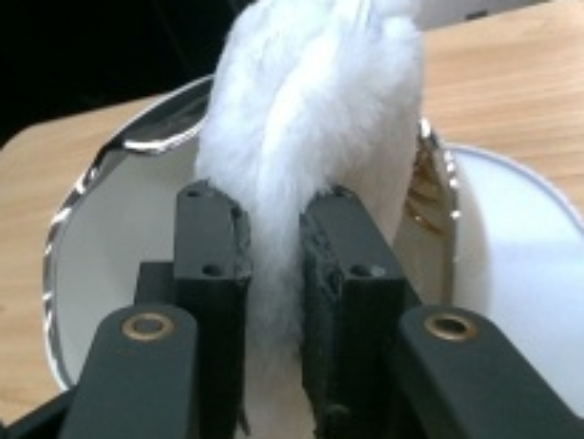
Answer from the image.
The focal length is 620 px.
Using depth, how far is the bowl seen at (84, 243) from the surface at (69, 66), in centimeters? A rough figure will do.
120 cm
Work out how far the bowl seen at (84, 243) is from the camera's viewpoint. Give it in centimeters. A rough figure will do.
21 cm
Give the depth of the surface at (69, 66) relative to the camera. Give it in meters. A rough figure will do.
1.28 m
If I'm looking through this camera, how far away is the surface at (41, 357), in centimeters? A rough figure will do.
31 cm
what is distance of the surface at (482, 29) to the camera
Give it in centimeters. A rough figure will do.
36 cm
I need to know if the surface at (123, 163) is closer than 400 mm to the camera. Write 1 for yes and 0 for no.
1
